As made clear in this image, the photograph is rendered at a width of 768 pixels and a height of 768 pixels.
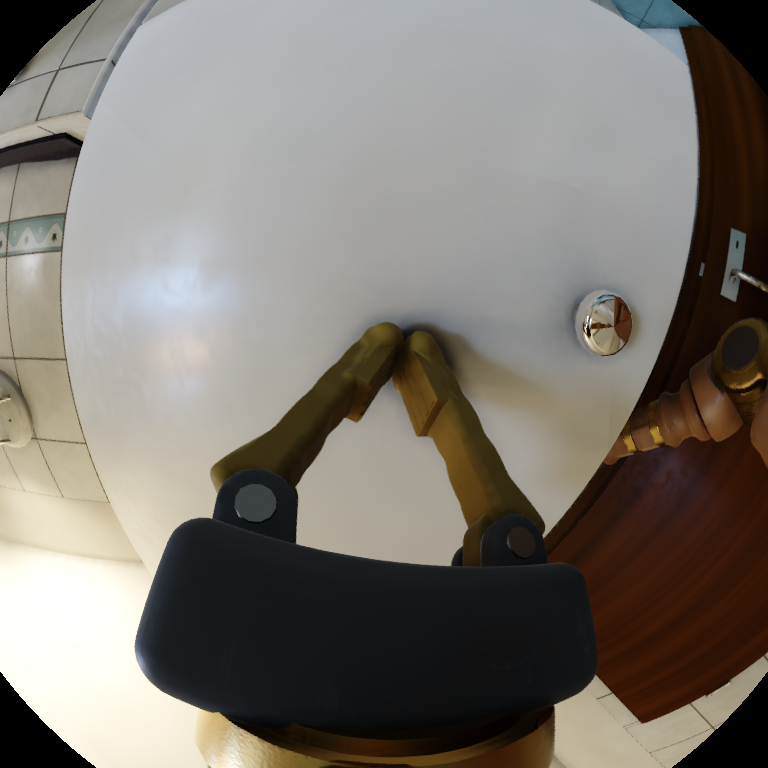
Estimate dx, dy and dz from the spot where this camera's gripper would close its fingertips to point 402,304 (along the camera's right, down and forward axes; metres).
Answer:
(0.002, -0.022, -0.004)

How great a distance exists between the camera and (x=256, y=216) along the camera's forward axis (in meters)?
0.124

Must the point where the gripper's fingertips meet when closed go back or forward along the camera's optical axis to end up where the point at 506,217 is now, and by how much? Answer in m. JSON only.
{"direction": "back", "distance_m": 0.026}

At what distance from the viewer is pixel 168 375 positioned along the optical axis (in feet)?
0.559

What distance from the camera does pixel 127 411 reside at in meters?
0.197

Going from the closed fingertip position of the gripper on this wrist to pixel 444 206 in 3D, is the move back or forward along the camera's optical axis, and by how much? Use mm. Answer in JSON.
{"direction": "back", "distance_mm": 23}

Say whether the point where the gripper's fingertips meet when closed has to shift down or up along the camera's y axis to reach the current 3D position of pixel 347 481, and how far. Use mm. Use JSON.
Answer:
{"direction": "down", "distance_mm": 77}

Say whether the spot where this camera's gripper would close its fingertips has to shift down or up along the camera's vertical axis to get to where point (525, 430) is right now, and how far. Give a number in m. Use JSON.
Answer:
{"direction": "down", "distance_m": 0.041}

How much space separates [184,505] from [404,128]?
0.350 m

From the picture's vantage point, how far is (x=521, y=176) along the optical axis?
0.325 feet

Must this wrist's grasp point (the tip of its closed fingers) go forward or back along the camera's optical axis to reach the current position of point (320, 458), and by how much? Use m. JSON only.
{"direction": "forward", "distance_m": 0.036}

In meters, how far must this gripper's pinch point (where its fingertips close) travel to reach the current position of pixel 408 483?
0.083

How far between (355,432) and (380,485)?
40 millimetres

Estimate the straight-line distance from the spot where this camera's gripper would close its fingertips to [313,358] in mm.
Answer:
45

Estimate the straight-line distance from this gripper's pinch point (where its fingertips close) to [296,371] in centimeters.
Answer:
5.7

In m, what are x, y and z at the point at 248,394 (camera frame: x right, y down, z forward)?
(-0.083, 0.006, 0.163)

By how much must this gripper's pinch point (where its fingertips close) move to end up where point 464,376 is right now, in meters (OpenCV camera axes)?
(0.033, 0.011, 0.004)

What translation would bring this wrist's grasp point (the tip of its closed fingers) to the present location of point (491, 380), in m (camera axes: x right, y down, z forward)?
(0.047, 0.013, 0.003)

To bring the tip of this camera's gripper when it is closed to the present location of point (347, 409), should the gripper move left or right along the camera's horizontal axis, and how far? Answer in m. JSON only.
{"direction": "left", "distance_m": 0.019}

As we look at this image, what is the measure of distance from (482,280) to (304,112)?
12.9 centimetres
